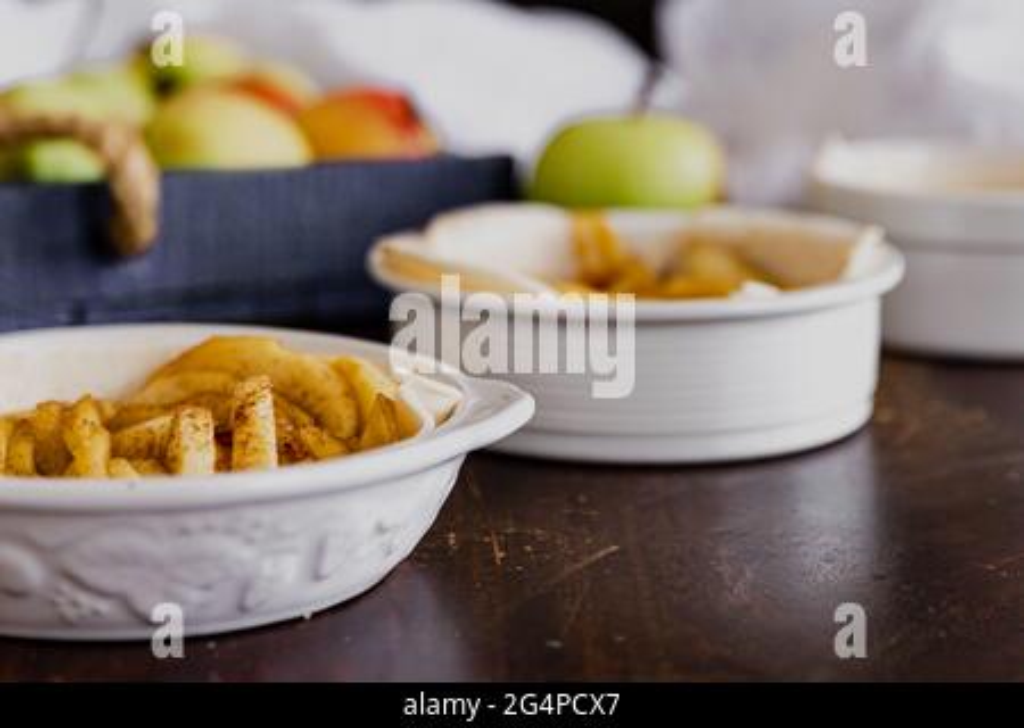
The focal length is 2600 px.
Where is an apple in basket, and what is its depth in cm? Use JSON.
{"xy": [367, 126], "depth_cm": 116.0}
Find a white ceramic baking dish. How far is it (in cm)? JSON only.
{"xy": [692, 342], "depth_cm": 92.7}
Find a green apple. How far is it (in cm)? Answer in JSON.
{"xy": [631, 164], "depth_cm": 113.3}
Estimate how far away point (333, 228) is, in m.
1.118
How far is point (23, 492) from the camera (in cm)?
75.1
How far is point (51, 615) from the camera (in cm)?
77.3
